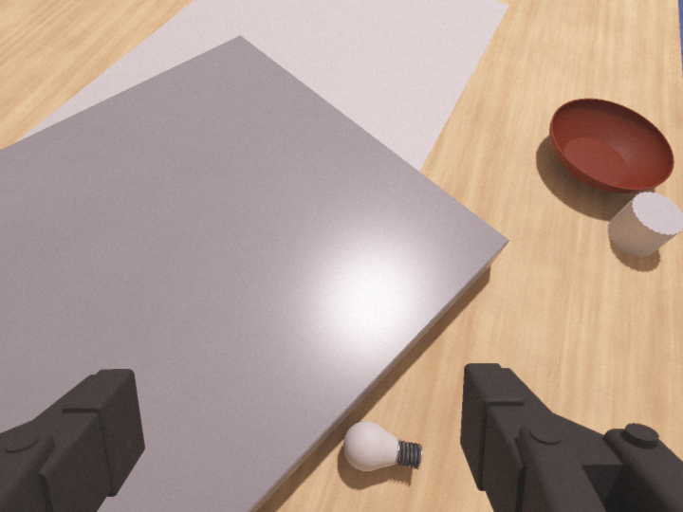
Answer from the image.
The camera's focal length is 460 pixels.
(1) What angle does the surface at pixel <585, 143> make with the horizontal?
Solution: about 0°
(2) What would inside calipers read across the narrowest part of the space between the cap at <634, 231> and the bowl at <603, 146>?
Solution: about 0.4 centimeters
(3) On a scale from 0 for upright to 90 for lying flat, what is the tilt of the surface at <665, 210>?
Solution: about 90°
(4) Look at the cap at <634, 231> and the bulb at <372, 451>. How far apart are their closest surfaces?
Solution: about 19.6 centimeters
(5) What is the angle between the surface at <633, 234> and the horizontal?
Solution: about 90°
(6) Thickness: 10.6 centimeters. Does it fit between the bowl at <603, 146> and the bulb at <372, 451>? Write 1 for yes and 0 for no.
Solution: 1
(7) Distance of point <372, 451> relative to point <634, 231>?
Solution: about 21.9 centimeters
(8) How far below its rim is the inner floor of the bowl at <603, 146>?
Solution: about 2.1 centimeters
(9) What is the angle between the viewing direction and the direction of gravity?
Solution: about 31°
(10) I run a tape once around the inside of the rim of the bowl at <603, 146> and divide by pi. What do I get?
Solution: about 8.6 centimeters
